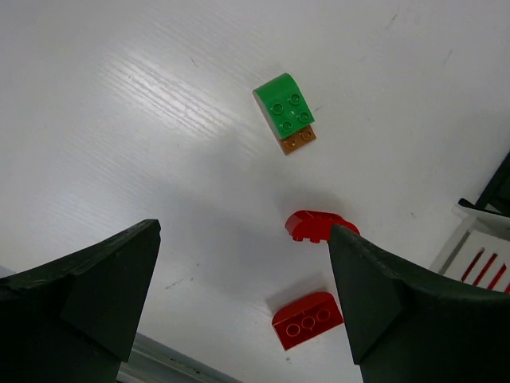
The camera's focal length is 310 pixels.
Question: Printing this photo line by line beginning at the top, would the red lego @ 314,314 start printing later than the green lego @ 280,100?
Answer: yes

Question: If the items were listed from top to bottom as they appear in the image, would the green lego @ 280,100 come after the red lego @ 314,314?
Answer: no

